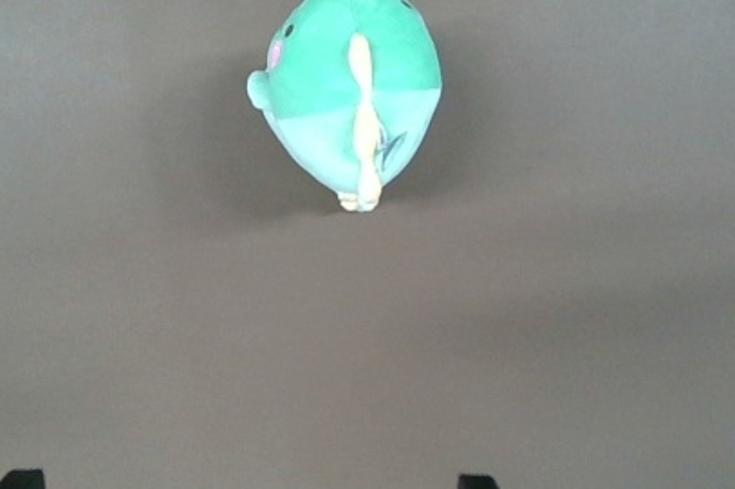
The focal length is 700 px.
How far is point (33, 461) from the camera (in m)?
0.625
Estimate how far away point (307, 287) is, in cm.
59.3
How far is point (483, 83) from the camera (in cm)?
56.1
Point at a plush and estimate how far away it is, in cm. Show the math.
Position in the image: (345, 94)
Opposite edges: (290, 152), (423, 19)
Size in pixels = √((423 − 290)² + (152 − 19)²) = 188 px
True size ≈ 11.1 cm
Depth = focal length × true size ÷ size in pixels = 700 × 11.1 ÷ 188 = 41.3 cm
